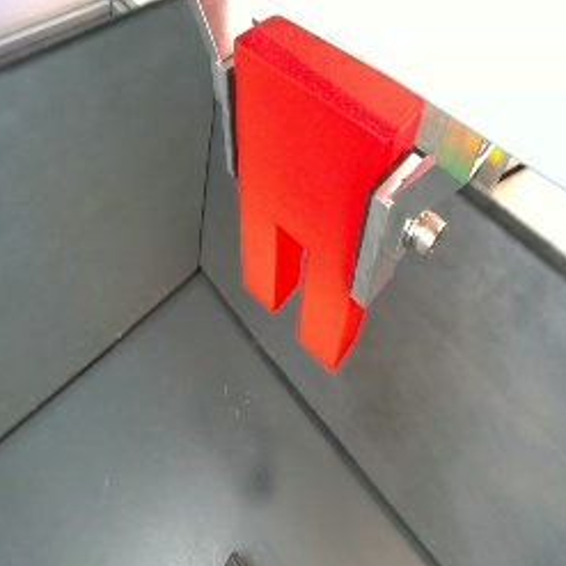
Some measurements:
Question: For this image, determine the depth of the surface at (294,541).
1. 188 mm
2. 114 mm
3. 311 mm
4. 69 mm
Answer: 3

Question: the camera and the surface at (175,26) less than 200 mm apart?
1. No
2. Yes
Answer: 1

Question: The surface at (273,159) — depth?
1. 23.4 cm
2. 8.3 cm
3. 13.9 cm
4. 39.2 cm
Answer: 3

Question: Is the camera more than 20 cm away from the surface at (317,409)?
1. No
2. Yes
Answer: 2

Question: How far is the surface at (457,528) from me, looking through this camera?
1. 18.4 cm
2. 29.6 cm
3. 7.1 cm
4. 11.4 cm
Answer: 2

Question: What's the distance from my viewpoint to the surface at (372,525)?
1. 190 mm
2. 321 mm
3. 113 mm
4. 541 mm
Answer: 2

